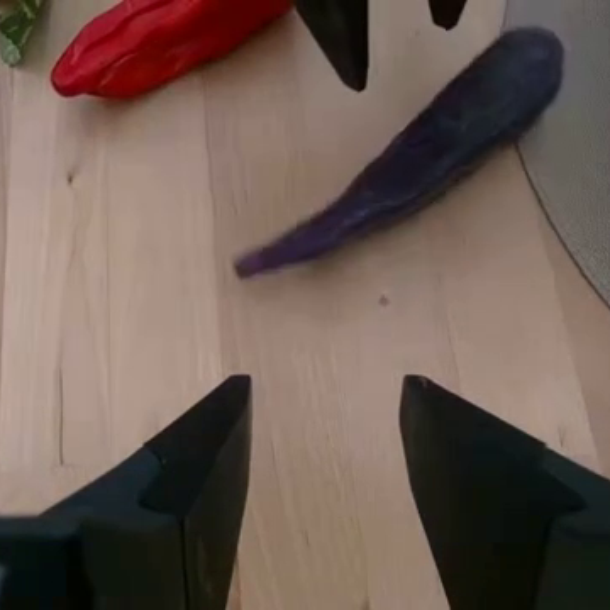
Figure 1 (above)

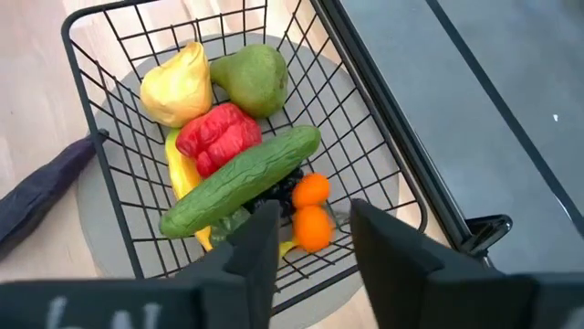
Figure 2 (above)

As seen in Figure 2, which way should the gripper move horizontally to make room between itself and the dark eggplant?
right
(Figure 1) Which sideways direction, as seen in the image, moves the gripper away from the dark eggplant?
left
